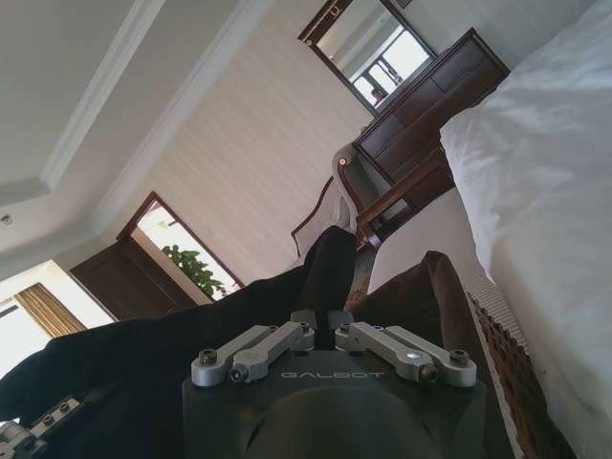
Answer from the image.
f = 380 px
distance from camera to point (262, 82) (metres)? 3.52 metres
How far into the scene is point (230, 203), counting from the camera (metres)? 4.01 metres
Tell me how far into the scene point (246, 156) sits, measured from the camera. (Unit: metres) 3.80 metres
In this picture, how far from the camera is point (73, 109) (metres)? 2.85 metres
